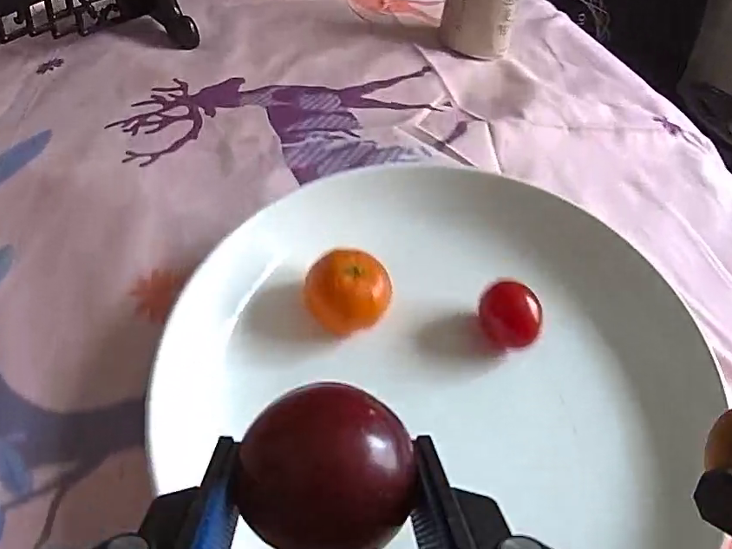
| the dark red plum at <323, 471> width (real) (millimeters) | 38 |
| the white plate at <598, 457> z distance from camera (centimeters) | 21.2 |
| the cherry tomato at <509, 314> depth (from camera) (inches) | 8.9 |
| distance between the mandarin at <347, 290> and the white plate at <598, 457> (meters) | 0.137 |
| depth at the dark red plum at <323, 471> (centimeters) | 9.9 |
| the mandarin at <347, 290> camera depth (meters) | 0.221 |
